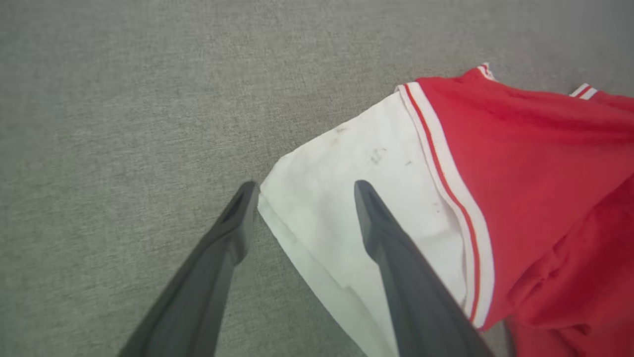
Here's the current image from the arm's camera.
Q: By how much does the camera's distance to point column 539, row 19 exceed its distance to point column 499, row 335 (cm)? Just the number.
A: 10.1
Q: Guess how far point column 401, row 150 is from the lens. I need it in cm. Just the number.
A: 17.1
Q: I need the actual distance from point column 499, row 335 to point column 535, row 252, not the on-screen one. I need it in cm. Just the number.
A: 7.0
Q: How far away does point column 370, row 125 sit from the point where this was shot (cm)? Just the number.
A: 17.4
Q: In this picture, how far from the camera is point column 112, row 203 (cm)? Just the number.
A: 13.9
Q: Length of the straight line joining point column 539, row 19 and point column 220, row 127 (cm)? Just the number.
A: 36.7
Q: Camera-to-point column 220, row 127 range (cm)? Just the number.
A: 16.2
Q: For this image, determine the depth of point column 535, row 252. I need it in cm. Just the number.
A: 13.8
